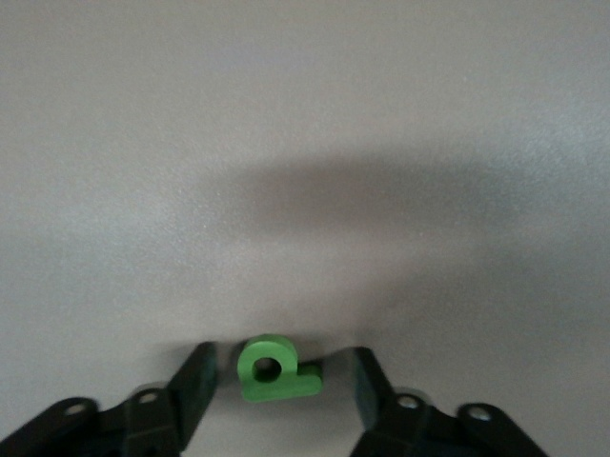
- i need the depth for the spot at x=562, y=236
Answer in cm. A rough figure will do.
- around 14 cm
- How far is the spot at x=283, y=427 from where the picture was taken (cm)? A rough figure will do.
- around 15 cm
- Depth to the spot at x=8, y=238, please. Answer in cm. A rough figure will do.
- around 15 cm
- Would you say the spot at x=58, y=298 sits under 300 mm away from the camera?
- yes
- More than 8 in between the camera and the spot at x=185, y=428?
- no
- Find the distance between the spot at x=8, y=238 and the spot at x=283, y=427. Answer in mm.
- around 136 mm
